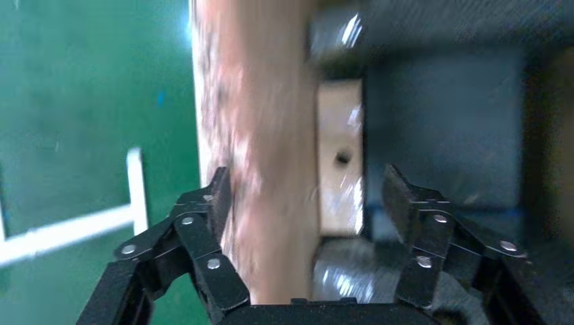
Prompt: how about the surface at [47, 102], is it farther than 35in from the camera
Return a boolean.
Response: false

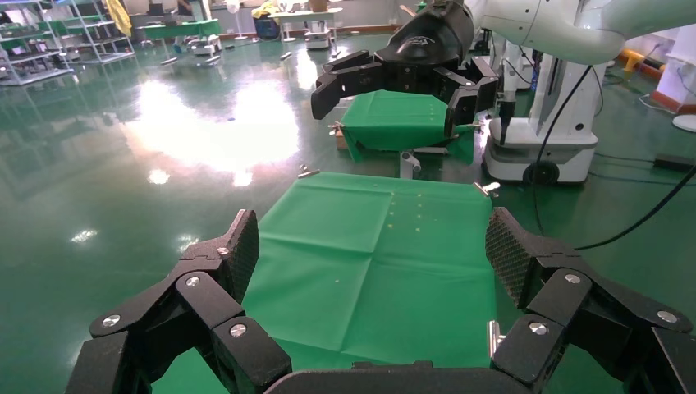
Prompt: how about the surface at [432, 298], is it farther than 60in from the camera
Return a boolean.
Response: false

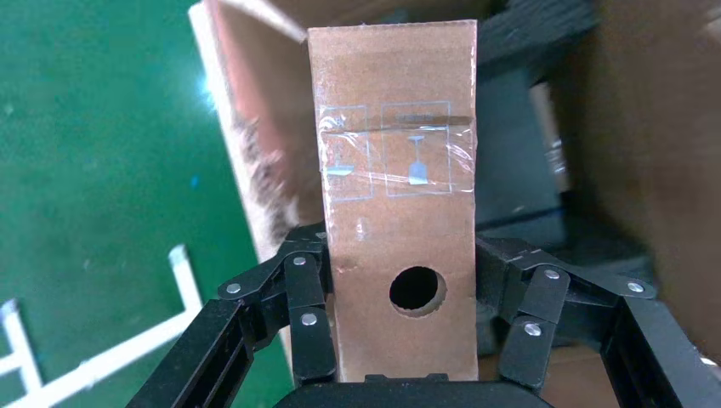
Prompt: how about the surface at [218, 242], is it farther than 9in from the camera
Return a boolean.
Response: true

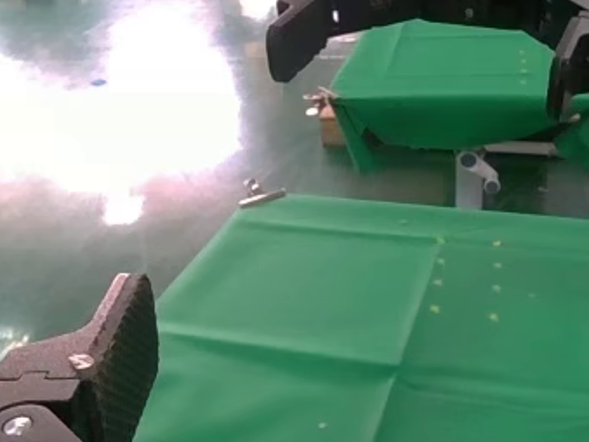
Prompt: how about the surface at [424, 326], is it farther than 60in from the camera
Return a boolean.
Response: false

